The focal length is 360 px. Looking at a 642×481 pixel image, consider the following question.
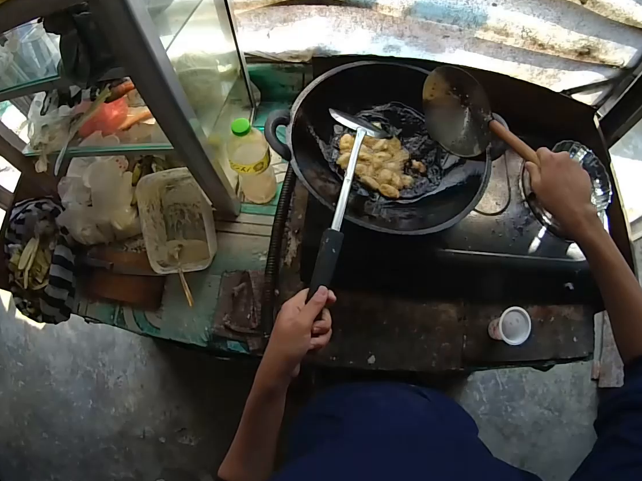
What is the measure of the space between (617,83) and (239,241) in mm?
985

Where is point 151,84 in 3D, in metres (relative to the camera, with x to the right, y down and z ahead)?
(-0.202, -0.182, 0.355)

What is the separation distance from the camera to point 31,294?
1.944 feet

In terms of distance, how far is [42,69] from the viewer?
0.542 meters

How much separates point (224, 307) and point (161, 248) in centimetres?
18.5

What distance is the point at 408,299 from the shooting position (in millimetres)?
689

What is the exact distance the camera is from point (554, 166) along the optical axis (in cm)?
34.9

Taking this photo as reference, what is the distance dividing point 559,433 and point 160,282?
176.2 cm

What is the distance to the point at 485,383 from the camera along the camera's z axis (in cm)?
133.0

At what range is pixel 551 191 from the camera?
13.64 inches

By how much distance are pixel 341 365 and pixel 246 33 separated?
68.9cm

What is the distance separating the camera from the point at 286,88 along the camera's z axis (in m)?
0.826

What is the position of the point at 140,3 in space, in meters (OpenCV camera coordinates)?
(-0.180, -0.231, 0.257)

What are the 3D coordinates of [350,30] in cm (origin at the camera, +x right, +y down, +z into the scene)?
(5.8, -41.5, 61.2)

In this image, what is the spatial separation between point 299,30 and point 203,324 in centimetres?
62.7

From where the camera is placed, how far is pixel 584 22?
17.41 inches

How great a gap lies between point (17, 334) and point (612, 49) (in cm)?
257.6

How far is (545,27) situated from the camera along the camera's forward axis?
0.482 meters
